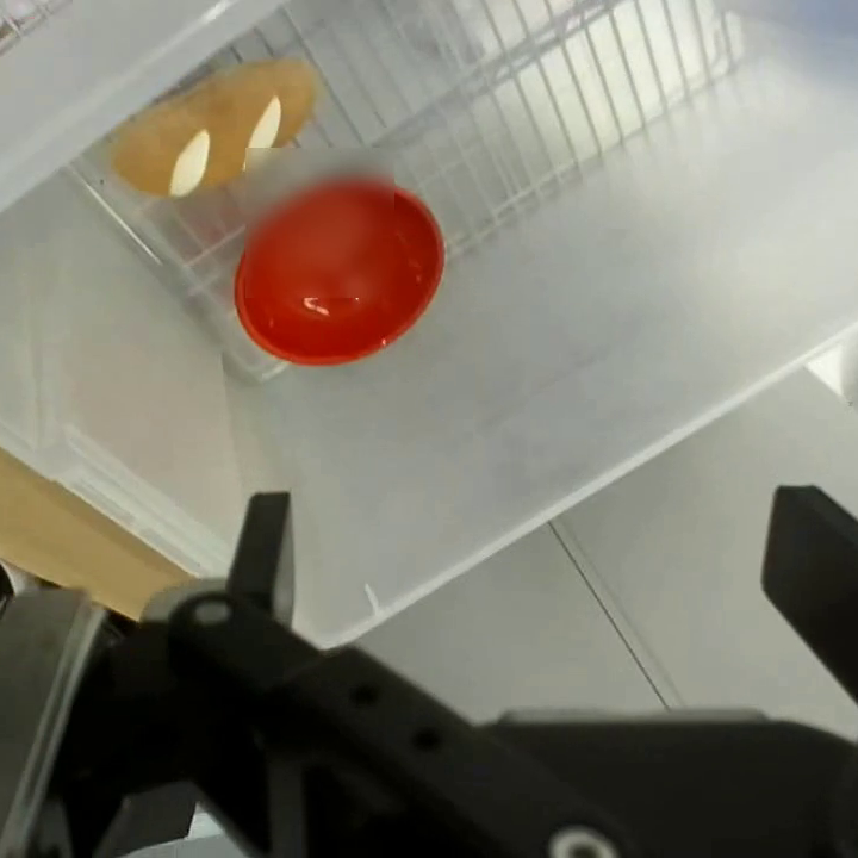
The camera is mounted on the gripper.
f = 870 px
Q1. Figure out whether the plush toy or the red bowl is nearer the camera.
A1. The plush toy

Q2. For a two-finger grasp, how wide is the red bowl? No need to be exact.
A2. About 16 cm

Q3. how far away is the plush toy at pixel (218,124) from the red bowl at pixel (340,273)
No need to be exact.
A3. About 18 cm

